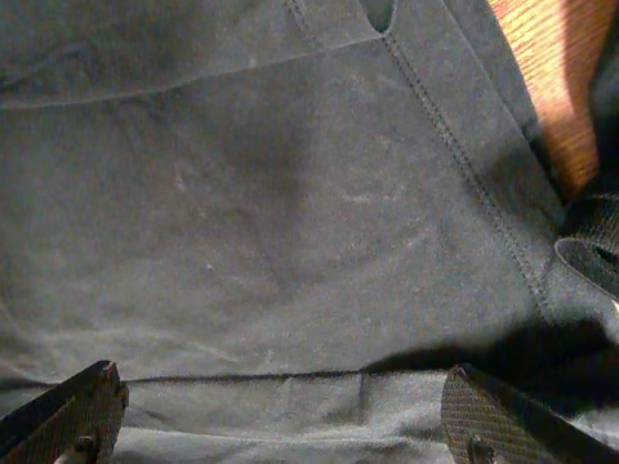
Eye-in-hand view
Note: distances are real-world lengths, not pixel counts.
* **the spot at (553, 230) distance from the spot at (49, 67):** 26 centimetres
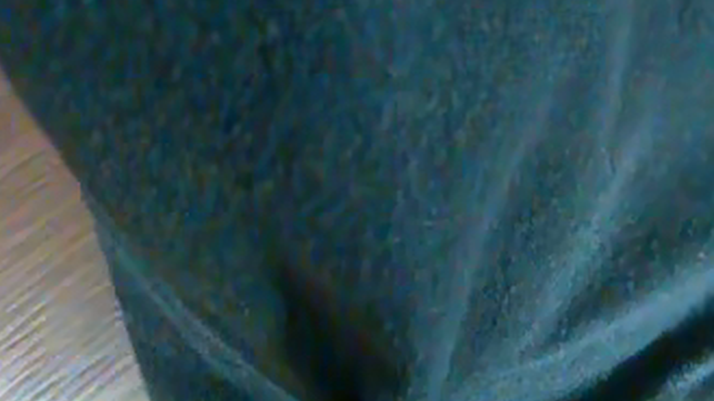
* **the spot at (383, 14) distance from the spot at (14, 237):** 7 centimetres
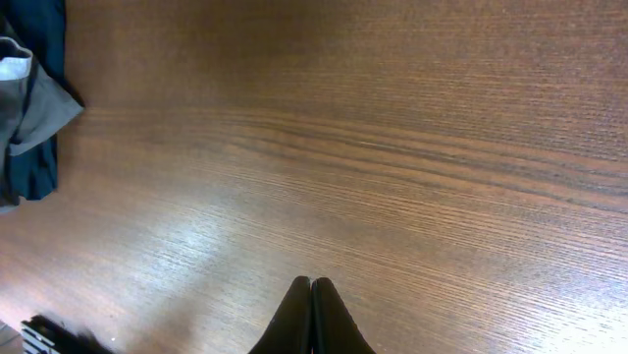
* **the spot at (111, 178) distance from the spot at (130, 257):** 10 centimetres
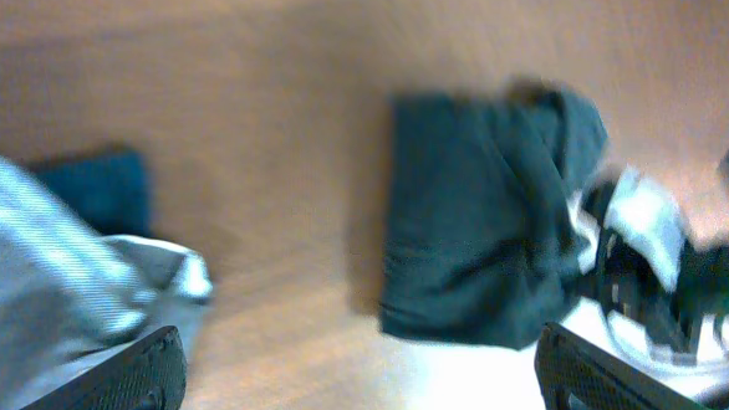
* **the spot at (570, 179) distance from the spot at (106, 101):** 45 centimetres
